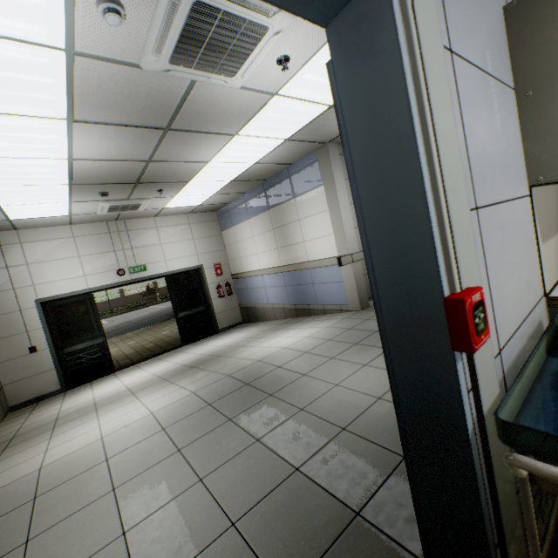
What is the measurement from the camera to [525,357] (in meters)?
1.12

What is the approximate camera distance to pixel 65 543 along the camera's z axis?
5.67 feet

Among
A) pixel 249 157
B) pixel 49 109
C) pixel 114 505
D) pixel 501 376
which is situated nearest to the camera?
pixel 501 376

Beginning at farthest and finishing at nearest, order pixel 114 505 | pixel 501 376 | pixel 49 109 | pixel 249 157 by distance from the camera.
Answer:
pixel 249 157 > pixel 49 109 > pixel 114 505 > pixel 501 376

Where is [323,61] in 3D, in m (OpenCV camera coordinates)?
(0.46, -2.26, 2.90)

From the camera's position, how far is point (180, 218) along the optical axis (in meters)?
8.57

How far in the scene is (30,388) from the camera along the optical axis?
248 inches

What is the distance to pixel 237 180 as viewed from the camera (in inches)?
249

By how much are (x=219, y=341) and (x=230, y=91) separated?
5.61 m

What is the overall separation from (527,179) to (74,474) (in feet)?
12.4

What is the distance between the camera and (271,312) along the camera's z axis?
26.5 ft

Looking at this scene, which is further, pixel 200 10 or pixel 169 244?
pixel 169 244

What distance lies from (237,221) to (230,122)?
4.76 m

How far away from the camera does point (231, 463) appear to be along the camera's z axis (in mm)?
2098

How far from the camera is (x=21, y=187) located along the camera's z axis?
4.20 metres

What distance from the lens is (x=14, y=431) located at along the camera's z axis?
4.31 m

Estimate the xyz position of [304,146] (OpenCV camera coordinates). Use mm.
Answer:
(477, -2465, 5172)

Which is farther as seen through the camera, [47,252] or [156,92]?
[47,252]

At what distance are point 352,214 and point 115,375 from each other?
667 cm

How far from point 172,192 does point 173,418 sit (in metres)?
4.78

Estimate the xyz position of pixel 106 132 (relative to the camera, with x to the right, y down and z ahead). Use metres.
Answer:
(-2.03, -1.73, 3.30)

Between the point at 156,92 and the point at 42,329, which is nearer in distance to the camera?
the point at 156,92

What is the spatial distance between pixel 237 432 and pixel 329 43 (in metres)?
2.67
